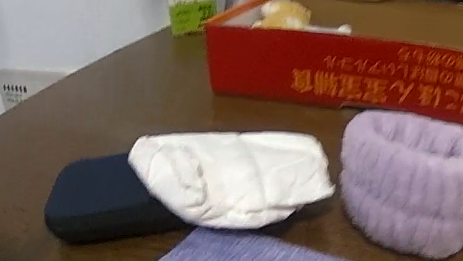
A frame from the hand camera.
**Question:** If I flick the dark navy case at pixel <103, 195> sideways toward whichever left-or-right border of the image is farthest, does it go right or left?
**Answer:** right

**Question:** Which direction of camera yaw, left or right, would bring the lilac fuzzy wristband closer to the middle of the image?
**Answer:** right

**Question:** Turning the photo upside down by spinning it 180 degrees, on which side would the lilac fuzzy wristband appear, right or left?
**Answer:** left

